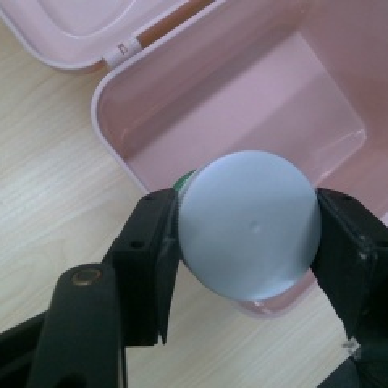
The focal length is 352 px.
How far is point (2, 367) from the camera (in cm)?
6.1
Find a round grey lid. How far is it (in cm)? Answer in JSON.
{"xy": [249, 233], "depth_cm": 9.3}
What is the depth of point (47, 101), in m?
0.29
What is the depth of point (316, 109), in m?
0.34
